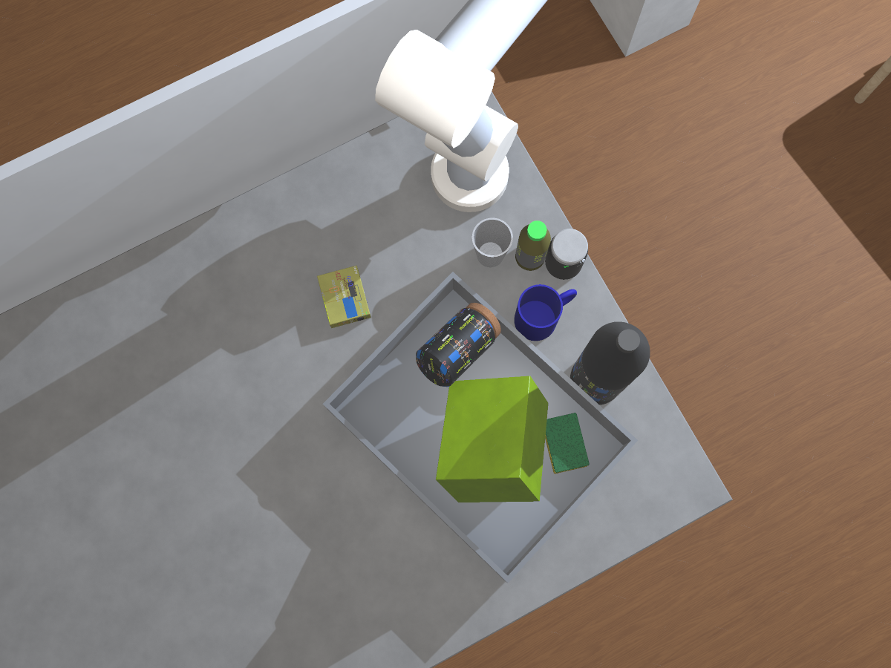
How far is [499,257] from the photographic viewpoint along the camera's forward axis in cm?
161.7

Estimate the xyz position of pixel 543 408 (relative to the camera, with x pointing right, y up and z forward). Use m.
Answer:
(0.155, -0.118, 1.561)

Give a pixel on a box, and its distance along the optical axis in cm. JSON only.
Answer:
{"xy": [493, 440], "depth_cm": 147.8}

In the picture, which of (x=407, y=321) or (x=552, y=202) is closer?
(x=407, y=321)

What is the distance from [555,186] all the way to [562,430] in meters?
1.259

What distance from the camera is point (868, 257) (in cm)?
267.2

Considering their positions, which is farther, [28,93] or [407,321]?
[28,93]

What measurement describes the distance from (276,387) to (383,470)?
0.742 ft

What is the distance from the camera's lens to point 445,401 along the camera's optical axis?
164.0 centimetres

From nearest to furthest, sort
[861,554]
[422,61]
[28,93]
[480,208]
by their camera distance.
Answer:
[422,61]
[480,208]
[861,554]
[28,93]

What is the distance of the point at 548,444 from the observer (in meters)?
1.598

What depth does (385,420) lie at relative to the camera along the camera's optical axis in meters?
1.634

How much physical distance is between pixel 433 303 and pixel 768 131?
5.013ft

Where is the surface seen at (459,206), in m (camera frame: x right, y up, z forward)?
(0.025, 0.217, 1.689)

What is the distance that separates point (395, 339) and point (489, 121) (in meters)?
0.382

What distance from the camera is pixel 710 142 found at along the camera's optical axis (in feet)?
9.011

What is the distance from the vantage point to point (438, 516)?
61.12 inches

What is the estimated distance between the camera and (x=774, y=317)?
103.87 inches
